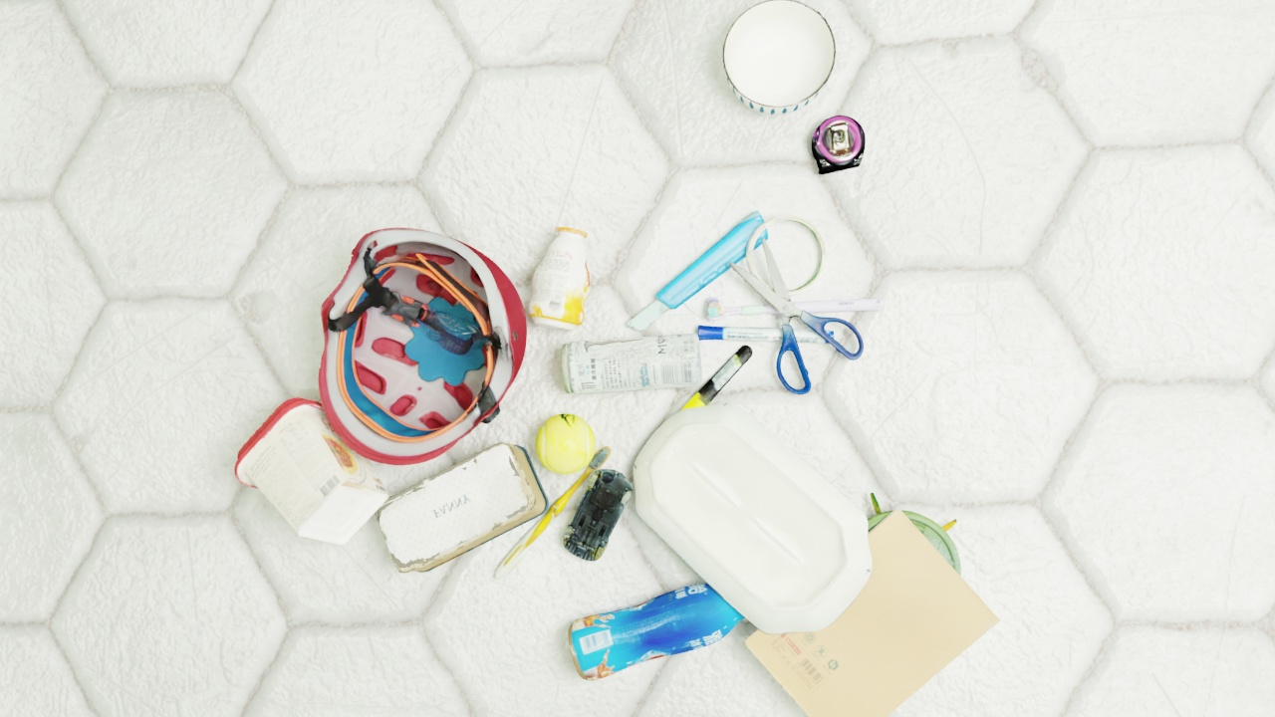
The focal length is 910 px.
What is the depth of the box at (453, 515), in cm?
98.3
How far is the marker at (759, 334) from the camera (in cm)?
98.8
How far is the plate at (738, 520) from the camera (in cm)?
92.9
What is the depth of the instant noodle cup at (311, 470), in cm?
96.3
